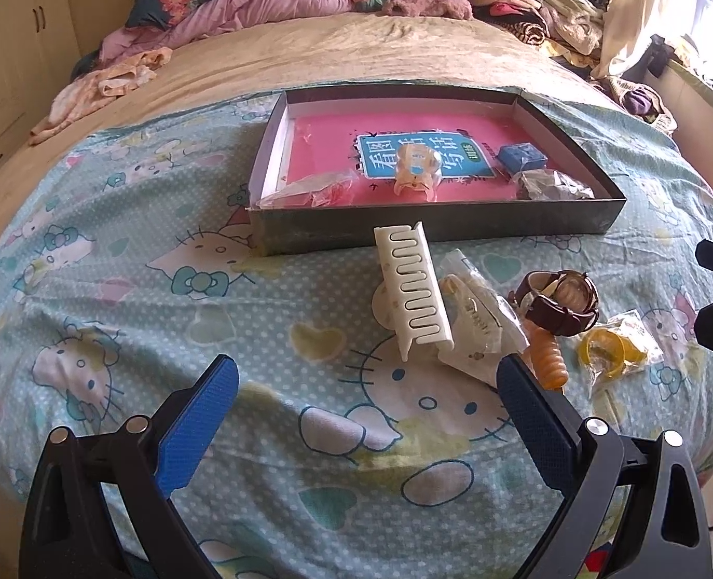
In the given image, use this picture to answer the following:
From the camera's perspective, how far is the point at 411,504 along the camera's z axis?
0.425ft

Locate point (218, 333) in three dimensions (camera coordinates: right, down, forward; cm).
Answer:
(-8.1, 2.7, 17.5)

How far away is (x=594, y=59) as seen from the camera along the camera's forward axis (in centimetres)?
99.9

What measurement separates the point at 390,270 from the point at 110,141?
494 mm

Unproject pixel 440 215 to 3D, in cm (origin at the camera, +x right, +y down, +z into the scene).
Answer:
(5.2, -4.6, 19.0)

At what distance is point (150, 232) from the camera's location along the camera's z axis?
0.230 metres

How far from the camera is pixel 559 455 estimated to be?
62 mm

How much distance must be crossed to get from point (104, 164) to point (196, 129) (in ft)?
0.471

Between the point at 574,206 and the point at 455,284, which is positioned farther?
the point at 574,206

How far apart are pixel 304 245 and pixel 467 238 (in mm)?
112

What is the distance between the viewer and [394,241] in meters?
0.170

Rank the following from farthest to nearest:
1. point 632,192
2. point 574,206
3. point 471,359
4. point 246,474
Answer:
1. point 632,192
2. point 574,206
3. point 471,359
4. point 246,474

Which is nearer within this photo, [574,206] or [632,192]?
[574,206]

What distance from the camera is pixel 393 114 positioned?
1.089ft

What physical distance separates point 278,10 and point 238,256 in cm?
137.2

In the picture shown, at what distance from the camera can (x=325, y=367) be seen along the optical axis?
0.168 m

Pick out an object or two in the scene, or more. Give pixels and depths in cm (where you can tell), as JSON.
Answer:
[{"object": "blue case", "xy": [520, 155], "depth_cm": 24.0}, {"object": "orange spiral hair tie", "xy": [549, 361]}, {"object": "pearl hair clip", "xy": [416, 169], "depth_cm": 21.9}, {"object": "Hello Kitty sheet", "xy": [158, 304], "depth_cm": 17.8}, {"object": "white comb clip", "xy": [412, 288], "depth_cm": 16.0}, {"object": "brown-strap watch", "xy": [563, 301]}]

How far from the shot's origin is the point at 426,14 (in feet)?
3.240
